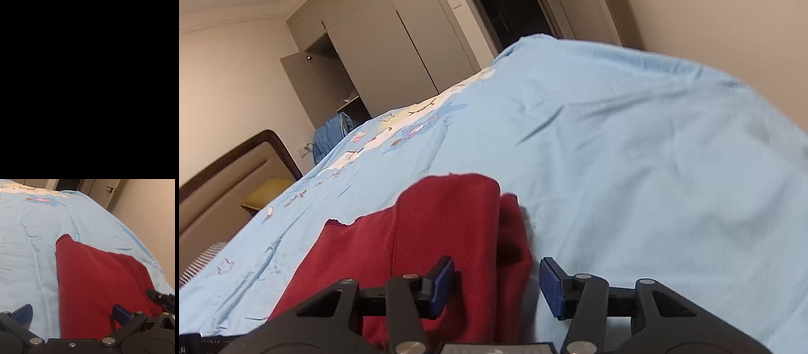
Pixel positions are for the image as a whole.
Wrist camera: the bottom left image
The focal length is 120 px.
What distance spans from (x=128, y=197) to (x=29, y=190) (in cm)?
184.7

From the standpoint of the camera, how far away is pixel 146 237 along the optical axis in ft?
5.403

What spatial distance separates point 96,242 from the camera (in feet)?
1.295

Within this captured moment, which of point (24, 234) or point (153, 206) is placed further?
point (153, 206)

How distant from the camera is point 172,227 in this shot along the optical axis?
1.261 metres

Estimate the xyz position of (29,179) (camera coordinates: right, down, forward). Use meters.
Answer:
(-1.138, -1.877, 1.932)

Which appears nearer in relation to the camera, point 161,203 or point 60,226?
point 60,226

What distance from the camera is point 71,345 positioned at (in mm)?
55

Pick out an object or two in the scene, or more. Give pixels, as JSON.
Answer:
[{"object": "red garment", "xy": [97, 284]}]

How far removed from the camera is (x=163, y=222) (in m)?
1.376

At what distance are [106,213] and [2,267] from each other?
79.7cm

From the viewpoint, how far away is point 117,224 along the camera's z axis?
733 mm

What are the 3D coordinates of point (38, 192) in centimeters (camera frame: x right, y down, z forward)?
(-39.4, -64.4, 86.4)

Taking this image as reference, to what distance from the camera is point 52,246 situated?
27.5 centimetres

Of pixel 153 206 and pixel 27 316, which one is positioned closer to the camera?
pixel 27 316

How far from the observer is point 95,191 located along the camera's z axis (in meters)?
2.373

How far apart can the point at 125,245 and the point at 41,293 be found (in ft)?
1.360

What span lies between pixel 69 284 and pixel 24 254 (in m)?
0.125
